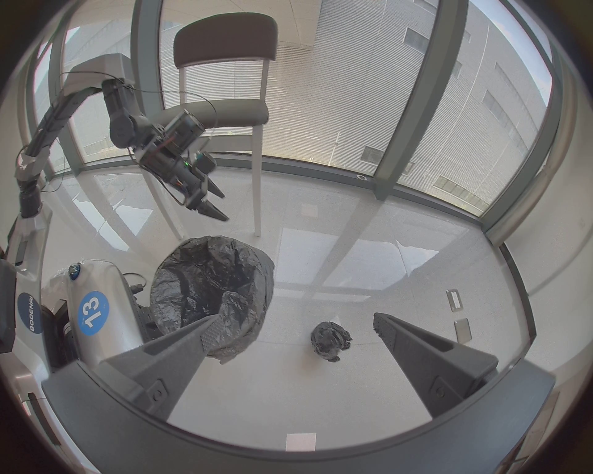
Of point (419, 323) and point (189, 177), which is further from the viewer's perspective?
point (419, 323)

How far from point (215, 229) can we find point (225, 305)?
0.45 metres

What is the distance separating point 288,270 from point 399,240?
59.9 cm

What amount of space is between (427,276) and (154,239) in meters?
1.25

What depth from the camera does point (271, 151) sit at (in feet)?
3.03

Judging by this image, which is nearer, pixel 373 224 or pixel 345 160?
pixel 373 224

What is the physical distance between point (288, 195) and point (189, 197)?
605 millimetres

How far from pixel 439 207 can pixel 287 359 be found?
4.789 feet

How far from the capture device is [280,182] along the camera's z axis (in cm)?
89.4

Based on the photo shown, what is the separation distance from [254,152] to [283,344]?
1.756 ft

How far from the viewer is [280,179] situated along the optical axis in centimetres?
90.9

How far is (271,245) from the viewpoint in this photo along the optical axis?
62.0 centimetres

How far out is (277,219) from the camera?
0.71m

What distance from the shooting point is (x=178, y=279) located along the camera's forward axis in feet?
0.91

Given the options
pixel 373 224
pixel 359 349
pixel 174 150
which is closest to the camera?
pixel 174 150

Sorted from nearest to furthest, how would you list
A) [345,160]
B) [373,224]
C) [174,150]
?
[174,150] < [373,224] < [345,160]

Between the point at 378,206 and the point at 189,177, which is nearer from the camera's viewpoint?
the point at 189,177

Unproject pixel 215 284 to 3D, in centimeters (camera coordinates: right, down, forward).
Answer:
(-17.4, 10.2, 31.7)

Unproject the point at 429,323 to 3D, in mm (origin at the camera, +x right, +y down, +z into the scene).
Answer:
(546, 350, 475)

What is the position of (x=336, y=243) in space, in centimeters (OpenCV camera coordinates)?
(17.5, 2.6, 67.1)

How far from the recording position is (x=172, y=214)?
487 mm

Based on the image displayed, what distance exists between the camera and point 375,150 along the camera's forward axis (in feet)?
2.79

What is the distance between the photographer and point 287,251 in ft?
2.00
